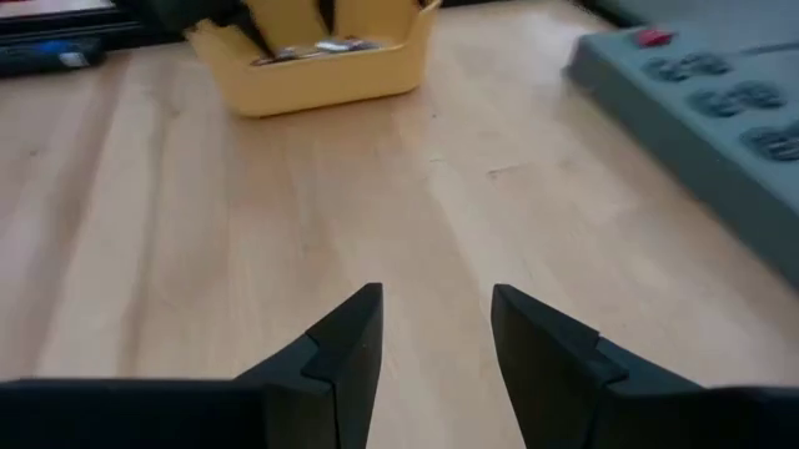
How much farther forward along the approach axis is the yellow tray at pixel (326, 80) than the fingertips? A rough figure will do. Answer: 253 mm.
Which way should I jog the tool to line it up with the yellow tray at pixel (326, 80), left or right? Answer: Left.
